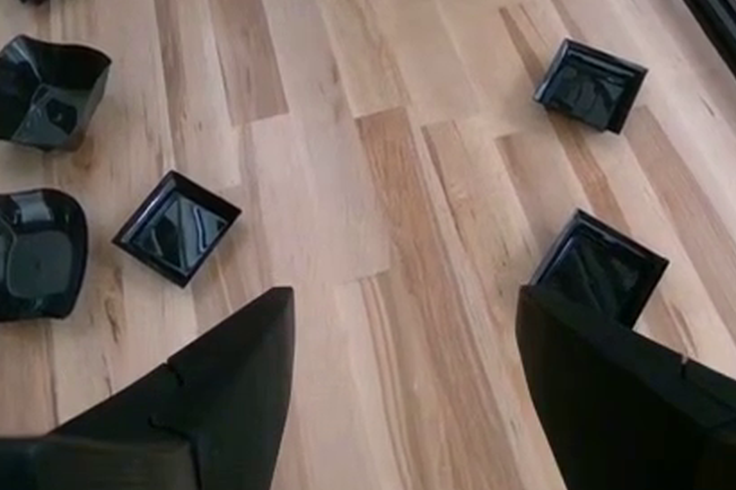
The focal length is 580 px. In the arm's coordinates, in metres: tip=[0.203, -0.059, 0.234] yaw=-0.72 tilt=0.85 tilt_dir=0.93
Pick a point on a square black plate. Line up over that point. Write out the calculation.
Square black plate: pixel (178, 225)
Where the gripper would land: (415, 444)
Offset right in the picture: about -0.150 m
Offset up in the picture: about 0.132 m
Picture right, in the arm's axes = (cos(yaw), sin(yaw)) = (cos(-0.72), sin(-0.72)) = (0.752, -0.659)
Picture up, in the arm's axes = (-sin(yaw), cos(yaw)) = (0.659, 0.752)
Move = offset right * picture right + offset up * picture up = -0.150 * (0.752, -0.659) + 0.132 * (0.659, 0.752) = (-0.026, 0.198) m
Target = tip + move = (0.203, -0.059) + (-0.026, 0.198) = (0.177, 0.139) m
Length of the move = sqrt((-0.026)^2 + 0.198^2) = 0.200 m
Lined up to begin with (within 0.02 m)? 0.200 >= 0.02, so no
